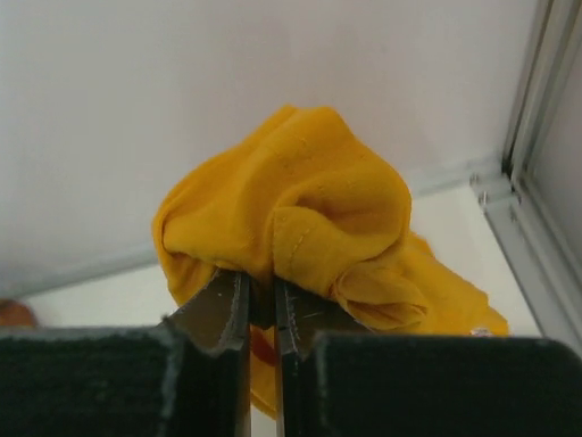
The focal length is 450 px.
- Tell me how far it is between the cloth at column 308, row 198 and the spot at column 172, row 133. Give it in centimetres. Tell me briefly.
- Somewhere around 38.3 centimeters.
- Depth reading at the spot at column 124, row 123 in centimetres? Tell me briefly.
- Roughly 44.7 centimeters.
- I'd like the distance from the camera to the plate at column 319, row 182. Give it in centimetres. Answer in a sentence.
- This image doesn't seem to have a plate in it.
